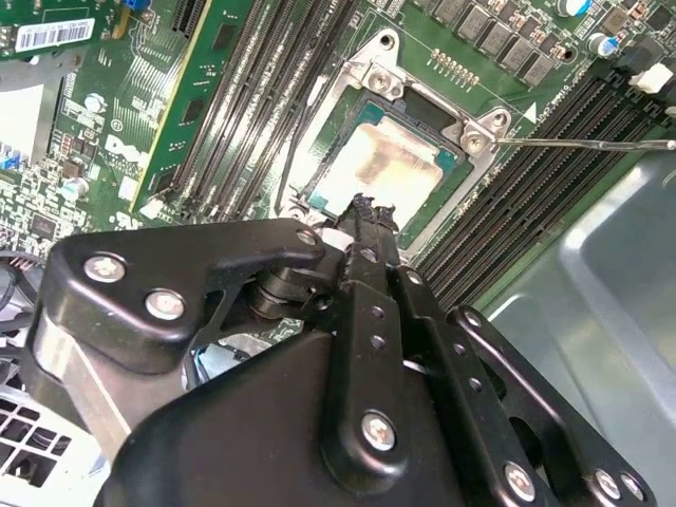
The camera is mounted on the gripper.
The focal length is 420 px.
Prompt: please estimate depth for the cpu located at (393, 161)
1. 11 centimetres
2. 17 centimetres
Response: 2

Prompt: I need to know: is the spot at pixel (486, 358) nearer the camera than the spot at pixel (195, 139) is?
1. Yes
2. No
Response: 1

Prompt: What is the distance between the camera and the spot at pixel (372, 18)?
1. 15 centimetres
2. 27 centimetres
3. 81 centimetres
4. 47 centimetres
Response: 1

